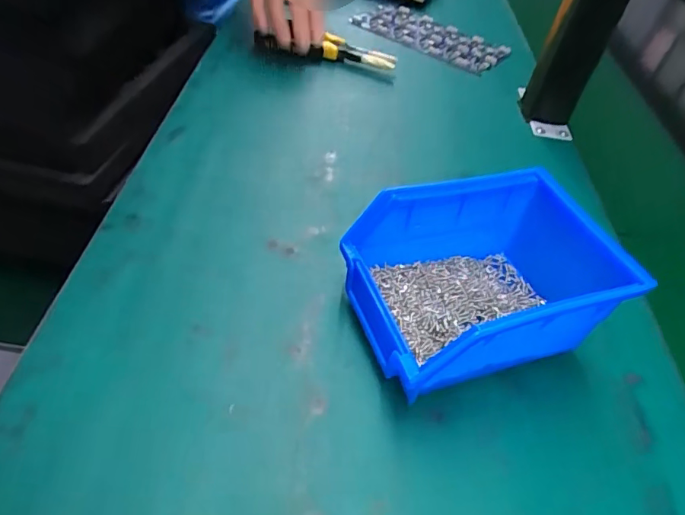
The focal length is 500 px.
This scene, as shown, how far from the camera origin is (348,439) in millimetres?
268

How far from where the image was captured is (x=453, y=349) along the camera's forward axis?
9.43 inches

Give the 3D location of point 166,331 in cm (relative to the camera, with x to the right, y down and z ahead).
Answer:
(-10.7, 4.5, 30.5)

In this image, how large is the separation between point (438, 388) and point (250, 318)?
0.397ft

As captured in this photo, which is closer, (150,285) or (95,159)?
(150,285)

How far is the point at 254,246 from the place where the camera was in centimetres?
35.8

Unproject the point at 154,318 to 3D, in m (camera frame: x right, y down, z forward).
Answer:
(-0.117, 0.038, 0.311)

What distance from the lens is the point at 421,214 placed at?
12.27 inches

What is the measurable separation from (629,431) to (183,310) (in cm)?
27.6

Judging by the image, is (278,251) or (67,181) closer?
(278,251)

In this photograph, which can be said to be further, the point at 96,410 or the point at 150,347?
the point at 150,347

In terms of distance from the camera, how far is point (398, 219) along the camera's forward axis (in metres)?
0.310

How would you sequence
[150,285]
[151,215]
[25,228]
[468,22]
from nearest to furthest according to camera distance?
[150,285]
[151,215]
[25,228]
[468,22]

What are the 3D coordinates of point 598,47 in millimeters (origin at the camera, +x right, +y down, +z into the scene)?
(241, -197, 472)

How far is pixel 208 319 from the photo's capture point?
0.312 meters

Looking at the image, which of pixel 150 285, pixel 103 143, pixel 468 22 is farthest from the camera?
pixel 468 22

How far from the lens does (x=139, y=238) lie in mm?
350

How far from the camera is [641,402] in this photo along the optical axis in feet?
0.991

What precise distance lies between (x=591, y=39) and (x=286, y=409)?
17.03 inches

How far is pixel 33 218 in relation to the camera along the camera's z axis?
0.502m

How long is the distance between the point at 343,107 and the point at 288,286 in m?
0.247

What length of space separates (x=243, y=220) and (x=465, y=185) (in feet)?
0.539

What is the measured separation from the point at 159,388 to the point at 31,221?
0.334 meters
